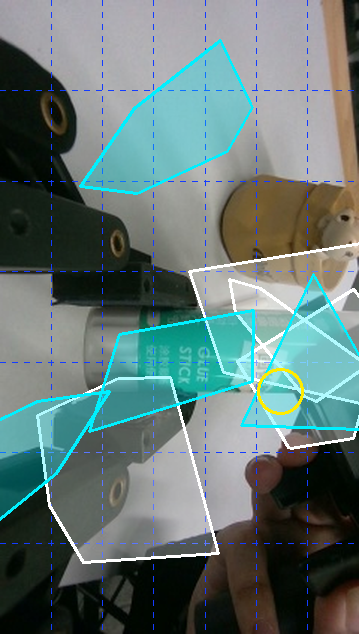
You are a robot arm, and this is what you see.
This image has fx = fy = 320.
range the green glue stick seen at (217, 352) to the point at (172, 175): 156 mm.
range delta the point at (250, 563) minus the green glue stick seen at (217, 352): 66 mm.
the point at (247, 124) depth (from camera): 247 mm.
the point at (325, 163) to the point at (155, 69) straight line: 267 mm.
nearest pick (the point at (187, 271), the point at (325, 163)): The point at (187, 271).
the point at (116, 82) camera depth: 160 mm.
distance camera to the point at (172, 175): 203 mm.
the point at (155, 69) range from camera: 176 mm.
